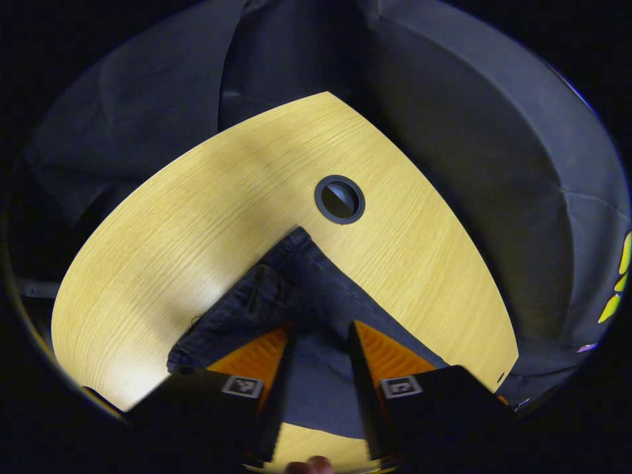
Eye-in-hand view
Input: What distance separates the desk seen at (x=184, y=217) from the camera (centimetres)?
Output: Around 15.4 cm.
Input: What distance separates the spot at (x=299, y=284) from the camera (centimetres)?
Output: Around 16.6 cm.
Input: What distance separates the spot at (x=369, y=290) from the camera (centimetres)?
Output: Around 19.6 cm.
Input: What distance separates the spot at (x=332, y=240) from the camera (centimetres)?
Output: Around 19.7 cm.
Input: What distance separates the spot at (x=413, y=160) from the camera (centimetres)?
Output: Around 28.4 cm.
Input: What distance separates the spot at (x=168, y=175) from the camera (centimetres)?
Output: Around 15.6 cm.
